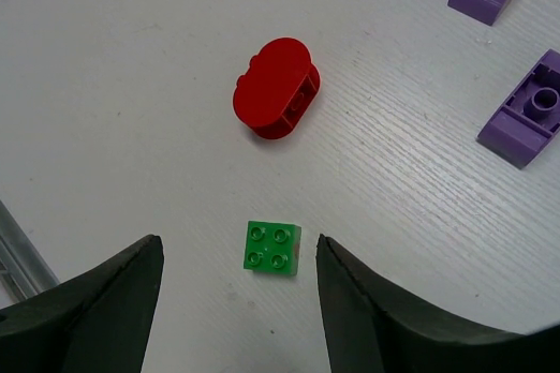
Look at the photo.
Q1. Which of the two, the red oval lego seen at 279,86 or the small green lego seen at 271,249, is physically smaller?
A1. The small green lego.

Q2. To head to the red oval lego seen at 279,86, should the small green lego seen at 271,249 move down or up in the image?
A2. Up.

